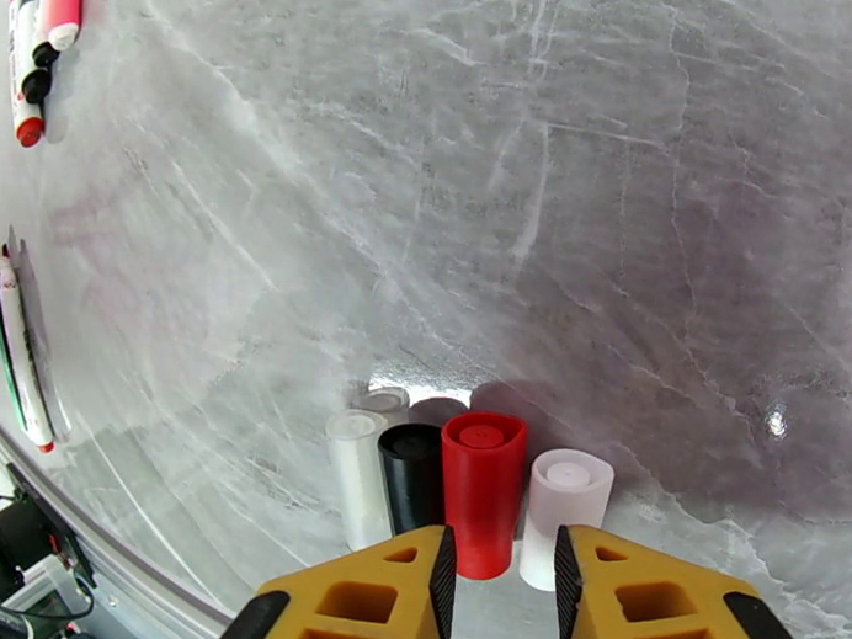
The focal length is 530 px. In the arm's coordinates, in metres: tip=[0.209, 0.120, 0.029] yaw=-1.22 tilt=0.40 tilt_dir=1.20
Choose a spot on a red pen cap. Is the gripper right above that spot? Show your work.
Red pen cap: at (484, 482)
Where the gripper would land: (530, 512)
Gap right in the picture ≈ -0.009 m
Gap up in the picture ≈ 0.008 m
Picture right, in the arm's axes = (cos(yaw), sin(yaw)) = (cos(-1.22), sin(-1.22)) = (0.344, -0.939)
Picture up, in the arm's axes = (-sin(yaw), cos(yaw)) = (0.939, 0.344)
Move = gap right × picture right + gap up × picture up = -0.009 × (0.344, -0.939) + 0.008 × (0.939, 0.344) = (0.004, 0.011) m
New position = tip + move = (0.209, 0.120) + (0.004, 0.011) = (0.213, 0.131) m
Length of the move = √(0.004² + 0.011²) = 0.012 m
Lined up (within 0.02 m)? 0.012 < 0.02, so yes
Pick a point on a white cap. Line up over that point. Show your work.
White cap: at (562, 507)
Where the gripper would land: (530, 512)
Gap right in the picture ≈ 0.008 m
Gap up in the picture ≈ 0.004 m
Picture right, in the arm's axes = (cos(yaw), sin(yaw)) = (cos(-1.22), sin(-1.22)) = (0.344, -0.939)
Picture up, in the arm's axes = (-sin(yaw), cos(yaw)) = (0.939, 0.344)
Move = gap right × picture right + gap up × picture up = 0.008 × (0.344, -0.939) + 0.004 × (0.939, 0.344) = (0.007, -0.006) m
New position = tip + move = (0.209, 0.120) + (0.007, -0.006) = (0.216, 0.114) m
Length of the move = √(0.007² + (-0.006)²) = 0.009 m
Lined up to begin with (within 0.02 m)? 0.009 < 0.02, so yes
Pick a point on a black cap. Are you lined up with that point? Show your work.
Black cap: at (411, 469)
Where the gripper would land: (530, 512)
Gap right in the picture ≈ -0.025 m
Gap up in the picture ≈ 0.006 m
Picture right, in the arm's axes = (cos(yaw), sin(yaw)) = (cos(-1.22), sin(-1.22)) = (0.344, -0.939)
Picture up, in the arm's axes = (-sin(yaw), cos(yaw)) = (0.939, 0.344)
Move = gap right × picture right + gap up × picture up = -0.025 × (0.344, -0.939) + 0.006 × (0.939, 0.344) = (-0.003, 0.026) m
New position = tip + move = (0.209, 0.120) + (-0.003, 0.026) = (0.206, 0.146) m
Length of the move = √((-0.003)² + 0.026²) = 0.026 m
Lined up (within 0.02 m)? 0.026 ≥ 0.02, so no
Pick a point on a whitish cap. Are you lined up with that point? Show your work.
Whitish cap: at (358, 469)
Where the gripper would land: (530, 512)
Gap right in the picture ≈ -0.041 m
Gap up in the picture ≈ 0.002 m
Picture right, in the arm's axes = (cos(yaw), sin(yaw)) = (cos(-1.22), sin(-1.22)) = (0.344, -0.939)
Picture up, in the arm's axes = (-sin(yaw), cos(yaw)) = (0.939, 0.344)
Move = gap right × picture right + gap up × picture up = -0.041 × (0.344, -0.939) + 0.002 × (0.939, 0.344) = (-0.012, 0.039) m
New position = tip + move = (0.209, 0.120) + (-0.012, 0.039) = (0.197, 0.159) m
Length of the move = √((-0.012)² + 0.039²) = 0.041 m
Lined up (within 0.02 m)? 0.041 ≥ 0.02, so no
